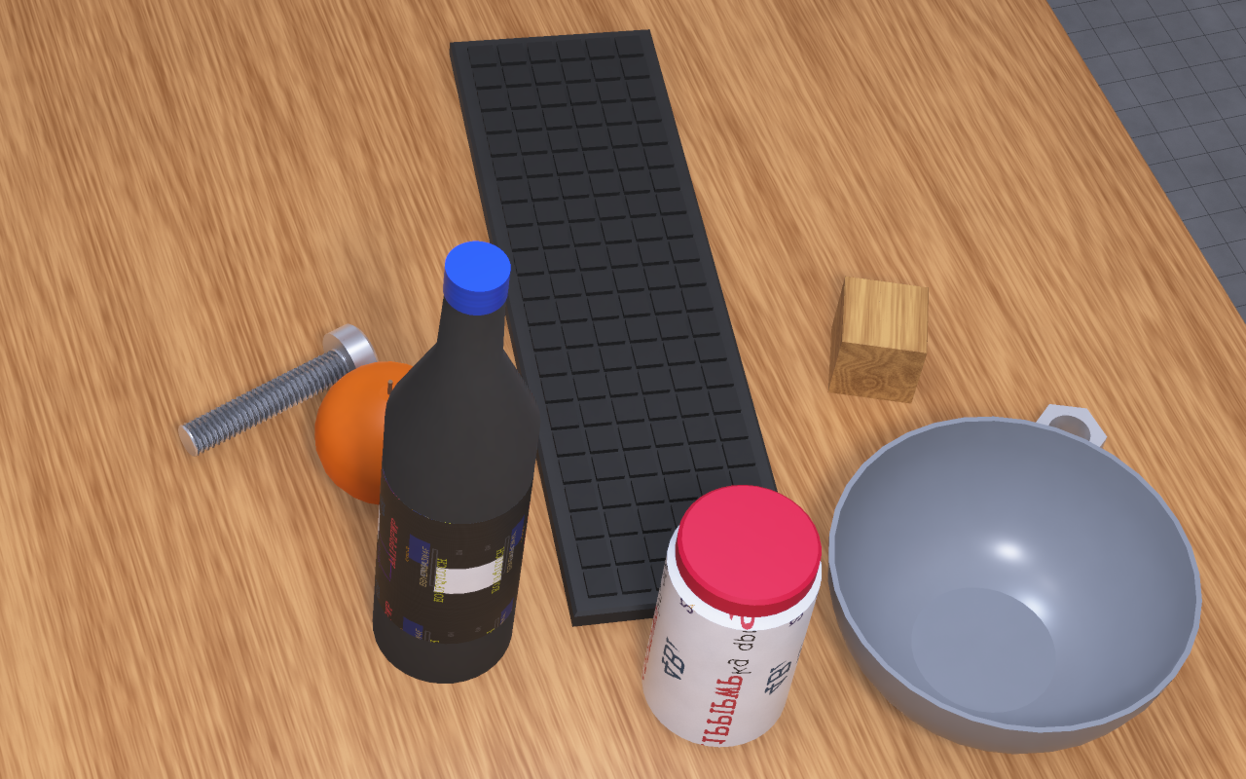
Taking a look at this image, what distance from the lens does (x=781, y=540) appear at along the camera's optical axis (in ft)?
4.458

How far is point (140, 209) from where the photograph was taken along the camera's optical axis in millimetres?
1629

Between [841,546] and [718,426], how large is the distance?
12.7 centimetres

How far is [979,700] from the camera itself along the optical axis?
1476 millimetres

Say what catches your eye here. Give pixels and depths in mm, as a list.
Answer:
- bowl (1010, 584): 1522 mm
- jar (731, 615): 1347 mm

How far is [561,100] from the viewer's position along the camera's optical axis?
1697mm

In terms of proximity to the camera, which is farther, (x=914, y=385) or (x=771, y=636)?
(x=914, y=385)

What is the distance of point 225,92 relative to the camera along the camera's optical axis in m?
1.695

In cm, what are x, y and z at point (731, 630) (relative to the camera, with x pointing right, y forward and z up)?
(5.4, 135.0, -11.9)

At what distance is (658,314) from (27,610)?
1.326 ft

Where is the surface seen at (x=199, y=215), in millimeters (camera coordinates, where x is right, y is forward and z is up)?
(-254, 1631, 104)

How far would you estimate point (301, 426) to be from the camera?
1.545 m

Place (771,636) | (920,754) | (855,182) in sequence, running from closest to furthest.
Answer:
(771,636) → (920,754) → (855,182)

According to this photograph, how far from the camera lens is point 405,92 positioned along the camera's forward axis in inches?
67.35

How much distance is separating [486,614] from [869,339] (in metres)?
0.300

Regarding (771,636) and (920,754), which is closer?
(771,636)

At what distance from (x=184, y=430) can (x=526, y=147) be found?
0.989 ft

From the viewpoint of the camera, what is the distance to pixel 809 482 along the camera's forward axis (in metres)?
1.558
